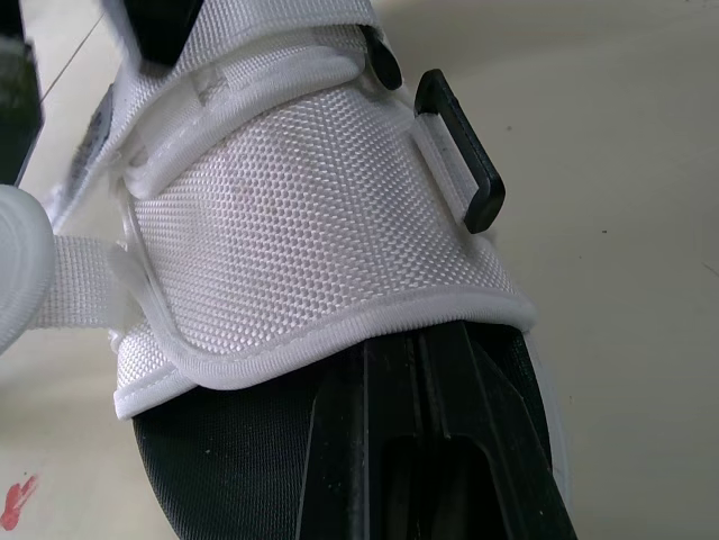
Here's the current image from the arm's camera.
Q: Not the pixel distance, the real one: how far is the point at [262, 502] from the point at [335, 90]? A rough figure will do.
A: 3 in
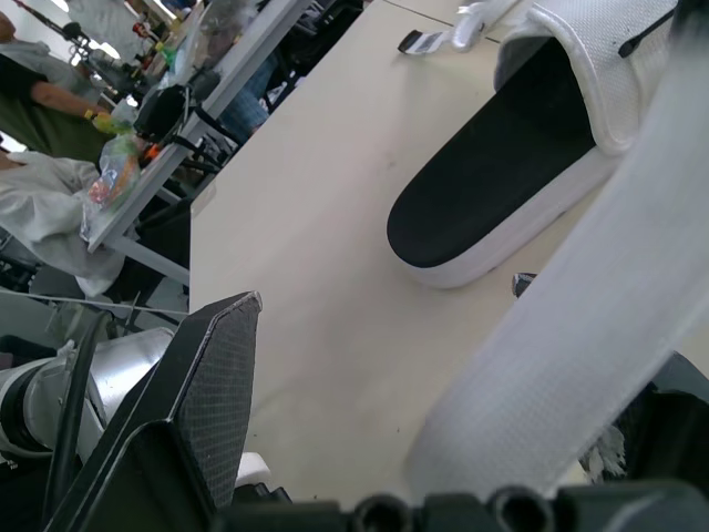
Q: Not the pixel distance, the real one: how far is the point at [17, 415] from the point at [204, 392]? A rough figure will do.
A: 10 in
